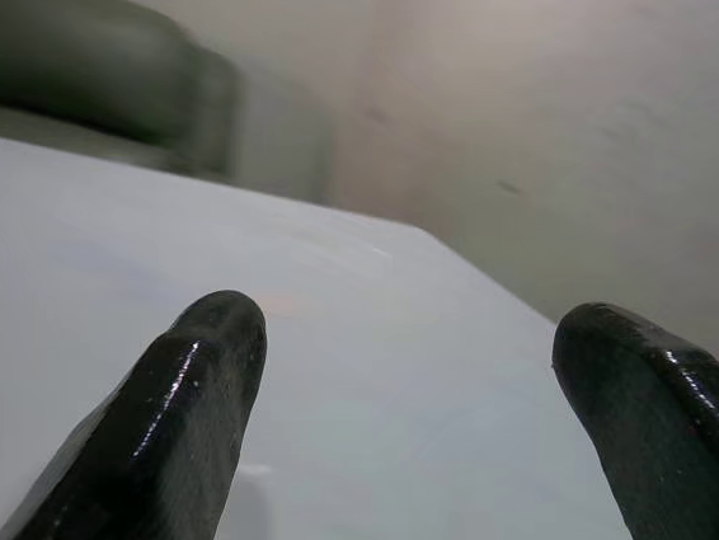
Please tell me whether point (160, 399) or point (579, 175) is farther from the camera. Tell me briefly.
As for point (160, 399) and point (579, 175), the farther away is point (579, 175).

Can you see whether point (426, 456) or point (658, 432) is farther from the camera? Tell me briefly.
Checking point (426, 456) against point (658, 432), the farther from the camera turns out to be point (426, 456).

Depth reading at point (333, 214)? Measure in meters. Round it. Tell me briefly.
Measured from the camera, point (333, 214) is 0.77 metres away.

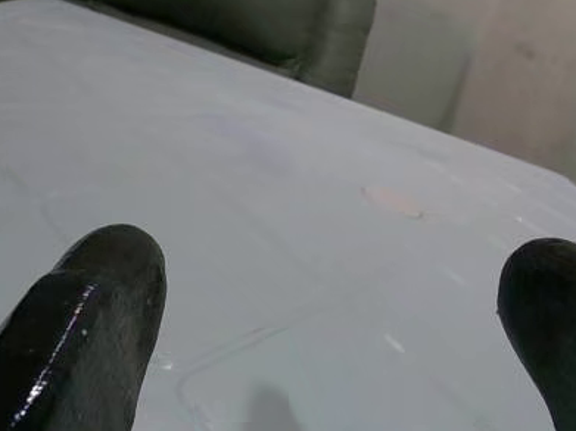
Please tell me whether point (40, 90) or point (218, 286) is farther from the camera. Tell me briefly.
As for point (40, 90) and point (218, 286), the farther away is point (40, 90).

Can you see whether point (304, 334) or point (62, 381) is farther from the camera? Tell me briefly.
Checking point (304, 334) against point (62, 381), the farther from the camera turns out to be point (304, 334).

Depth reading at point (21, 343)? Measure in meters. Round it. Tell me briefly.
Measured from the camera, point (21, 343) is 0.07 metres away.

